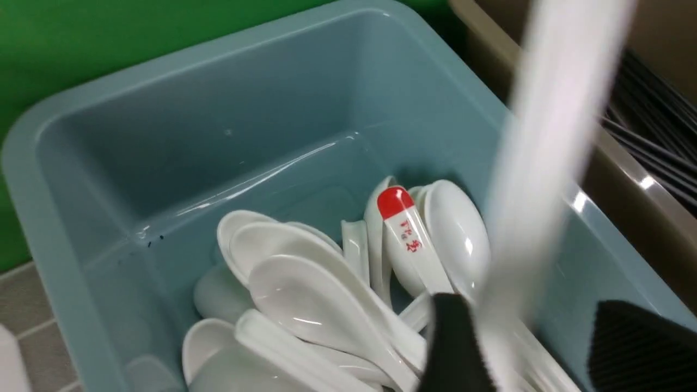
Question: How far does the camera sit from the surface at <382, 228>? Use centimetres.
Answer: 25.8 cm

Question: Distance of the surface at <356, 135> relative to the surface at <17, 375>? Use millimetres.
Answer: 244 mm

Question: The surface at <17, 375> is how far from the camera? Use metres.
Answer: 0.252 m

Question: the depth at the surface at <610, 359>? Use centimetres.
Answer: 10.6 cm

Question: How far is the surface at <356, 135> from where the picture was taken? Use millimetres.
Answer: 352 mm

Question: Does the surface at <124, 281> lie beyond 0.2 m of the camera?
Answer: Yes

